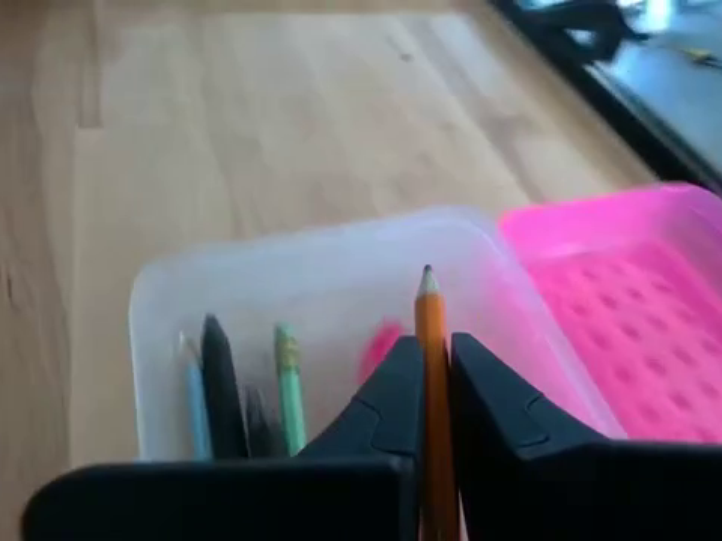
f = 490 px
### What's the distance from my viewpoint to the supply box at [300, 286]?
20.8 centimeters

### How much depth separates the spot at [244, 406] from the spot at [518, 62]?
19.2 centimeters

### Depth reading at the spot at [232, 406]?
16.6 centimeters

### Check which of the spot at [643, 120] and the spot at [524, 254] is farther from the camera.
the spot at [643, 120]

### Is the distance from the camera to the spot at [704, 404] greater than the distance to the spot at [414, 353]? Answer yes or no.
yes

